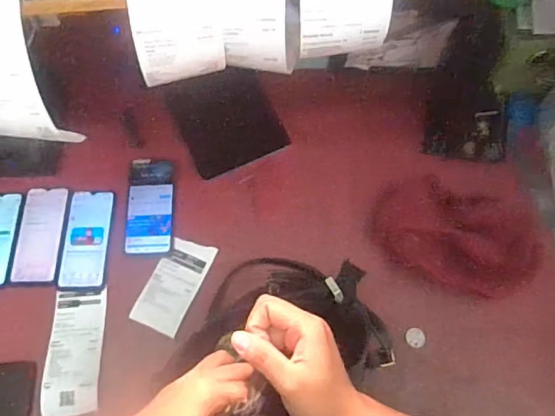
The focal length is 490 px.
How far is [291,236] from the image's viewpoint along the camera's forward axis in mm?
816

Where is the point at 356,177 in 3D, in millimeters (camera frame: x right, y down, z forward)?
(129, -50, 805)

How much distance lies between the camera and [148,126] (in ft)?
2.717

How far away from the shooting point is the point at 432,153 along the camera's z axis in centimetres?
78.7

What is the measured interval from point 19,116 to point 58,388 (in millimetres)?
424

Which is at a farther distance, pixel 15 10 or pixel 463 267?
pixel 463 267

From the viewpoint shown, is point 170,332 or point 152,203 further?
point 152,203

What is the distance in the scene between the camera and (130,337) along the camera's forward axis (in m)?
0.735

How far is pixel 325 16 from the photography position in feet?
1.400

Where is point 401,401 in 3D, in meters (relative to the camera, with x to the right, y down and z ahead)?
(0.173, 0.271, 0.689)

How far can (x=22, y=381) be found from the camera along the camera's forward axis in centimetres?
70.6

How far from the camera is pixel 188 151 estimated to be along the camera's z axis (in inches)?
33.01

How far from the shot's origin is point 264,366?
360 millimetres

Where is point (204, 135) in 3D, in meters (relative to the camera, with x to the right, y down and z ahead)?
(-0.126, -0.125, 0.843)

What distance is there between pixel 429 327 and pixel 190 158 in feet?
1.532

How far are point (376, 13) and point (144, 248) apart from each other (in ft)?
1.690

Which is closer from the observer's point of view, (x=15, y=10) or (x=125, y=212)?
(x=15, y=10)

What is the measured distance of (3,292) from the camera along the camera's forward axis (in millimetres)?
765

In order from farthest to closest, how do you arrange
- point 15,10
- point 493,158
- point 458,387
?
point 493,158, point 458,387, point 15,10

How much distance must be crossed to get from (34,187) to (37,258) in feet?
0.406

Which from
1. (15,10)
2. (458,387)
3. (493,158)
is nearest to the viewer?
(15,10)

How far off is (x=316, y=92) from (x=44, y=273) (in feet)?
1.748

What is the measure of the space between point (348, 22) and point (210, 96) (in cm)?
45.1
